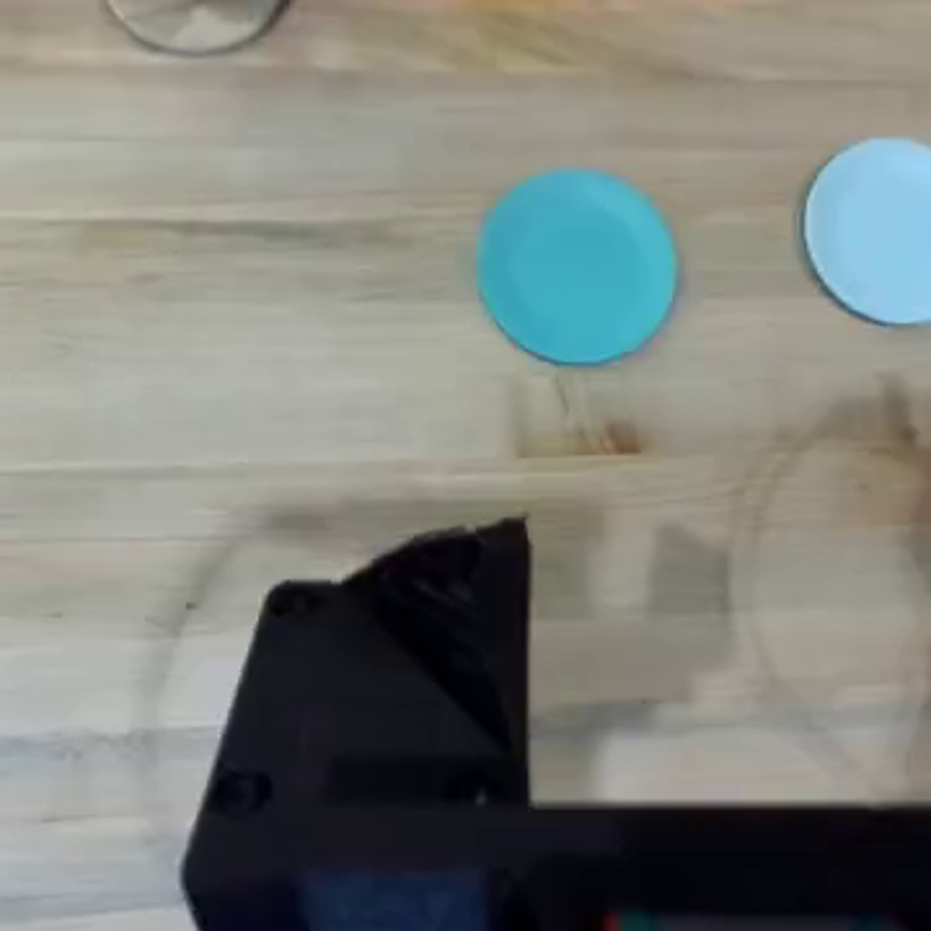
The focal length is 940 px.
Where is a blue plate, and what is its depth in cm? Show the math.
Location: (898, 228)
Endpoints: (896, 138), (896, 324)
Size in the image = 324 - 138 = 186 px
Actual size ≈ 11.5 cm
Distance = focal length × actual size / size in the image = 940 × 11.5 / 186 = 58.1 cm
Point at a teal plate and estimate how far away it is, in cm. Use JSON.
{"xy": [577, 267], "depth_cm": 54.1}
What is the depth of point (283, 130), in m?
0.535
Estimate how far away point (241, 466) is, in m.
0.512
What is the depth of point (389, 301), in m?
0.531
